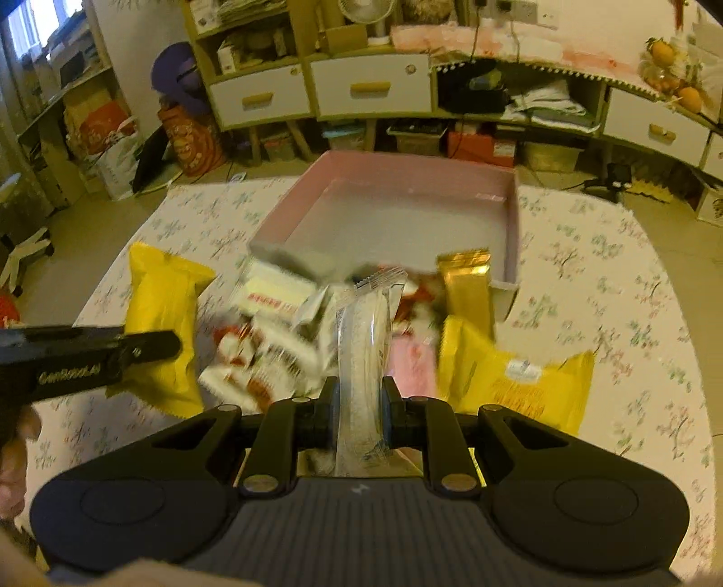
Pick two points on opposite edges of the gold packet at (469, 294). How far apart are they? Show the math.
True size ≈ 3.4 cm
Edge pixels: (446, 296), (491, 294)
Size in the image = √((491 − 446)² + (296 − 294)²) = 45 px
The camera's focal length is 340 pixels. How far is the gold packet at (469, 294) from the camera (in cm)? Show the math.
Distance = focal length × true size / size in the image = 340 × 3.4 / 45 = 25.7 cm
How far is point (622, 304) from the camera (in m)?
0.266
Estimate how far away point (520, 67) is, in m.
0.739
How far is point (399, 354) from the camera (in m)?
0.241
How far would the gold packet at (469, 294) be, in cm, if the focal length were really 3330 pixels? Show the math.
Distance = focal length × true size / size in the image = 3330 × 3.4 / 45 = 251.6 cm
